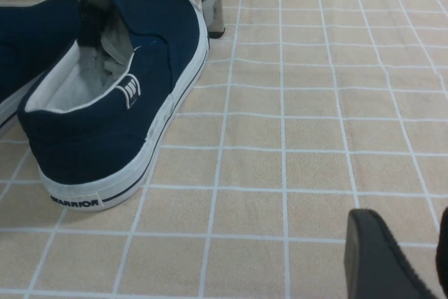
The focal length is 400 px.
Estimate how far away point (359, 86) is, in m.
0.362
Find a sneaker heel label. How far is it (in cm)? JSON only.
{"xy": [89, 200], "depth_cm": 25.3}
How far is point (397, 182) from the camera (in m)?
0.280
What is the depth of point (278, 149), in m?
0.304
